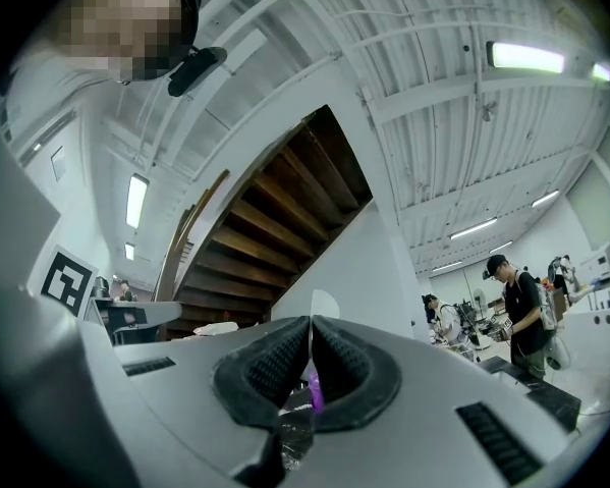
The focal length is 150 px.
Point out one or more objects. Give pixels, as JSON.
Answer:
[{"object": "scoop", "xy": [323, 305]}]

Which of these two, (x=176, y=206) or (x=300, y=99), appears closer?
(x=300, y=99)

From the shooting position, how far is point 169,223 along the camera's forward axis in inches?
79.75

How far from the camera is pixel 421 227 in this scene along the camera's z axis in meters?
2.64

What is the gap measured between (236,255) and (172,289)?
0.77 metres

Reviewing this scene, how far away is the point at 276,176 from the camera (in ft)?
3.92

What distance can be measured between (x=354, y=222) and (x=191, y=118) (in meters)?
1.91

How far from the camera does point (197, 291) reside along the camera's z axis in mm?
1448

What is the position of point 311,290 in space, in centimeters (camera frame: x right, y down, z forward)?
(7.6, 60.0, 191.6)

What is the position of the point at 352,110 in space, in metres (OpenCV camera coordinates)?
(0.323, -0.928, 0.833)

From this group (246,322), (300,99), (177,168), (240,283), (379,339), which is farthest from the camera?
(246,322)

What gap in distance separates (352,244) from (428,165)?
137.6 centimetres

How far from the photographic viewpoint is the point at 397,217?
198.1cm

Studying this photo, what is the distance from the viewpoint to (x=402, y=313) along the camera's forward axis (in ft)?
4.29

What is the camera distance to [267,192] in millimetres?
1151

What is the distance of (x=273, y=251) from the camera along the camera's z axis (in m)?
1.67

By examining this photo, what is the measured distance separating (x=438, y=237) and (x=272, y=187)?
3994 millimetres

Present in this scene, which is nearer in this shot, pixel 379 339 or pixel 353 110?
pixel 379 339
